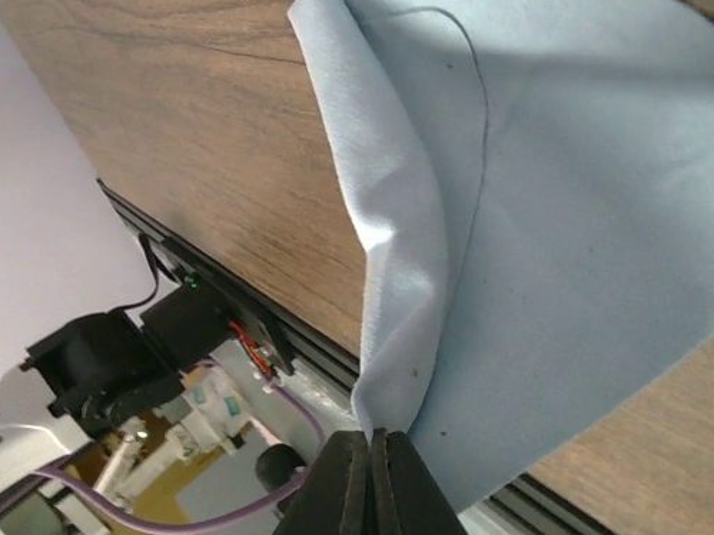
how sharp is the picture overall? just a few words a bit soft and grainy
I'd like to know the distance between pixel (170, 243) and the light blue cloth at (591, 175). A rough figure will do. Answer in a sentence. A straight line from pixel (170, 243) to the light blue cloth at (591, 175) would be 18 in long.
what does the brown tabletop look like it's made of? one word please wood
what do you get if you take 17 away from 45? 45 minus 17 is 28.
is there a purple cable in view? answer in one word yes
